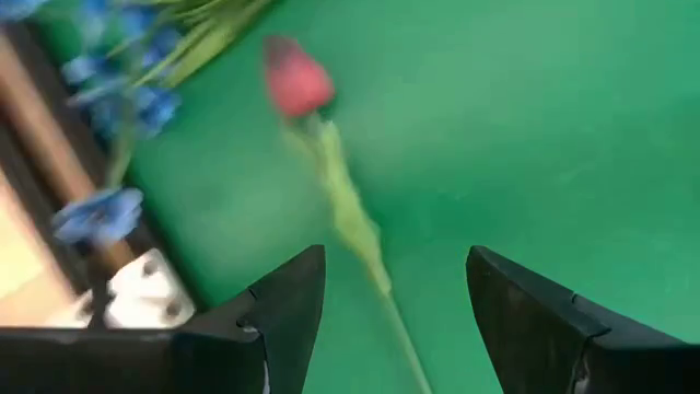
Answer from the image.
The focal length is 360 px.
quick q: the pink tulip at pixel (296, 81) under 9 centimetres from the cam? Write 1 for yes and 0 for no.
0
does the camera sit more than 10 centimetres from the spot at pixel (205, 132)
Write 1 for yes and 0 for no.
1
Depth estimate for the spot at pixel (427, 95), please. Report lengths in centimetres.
approx. 22.0 centimetres
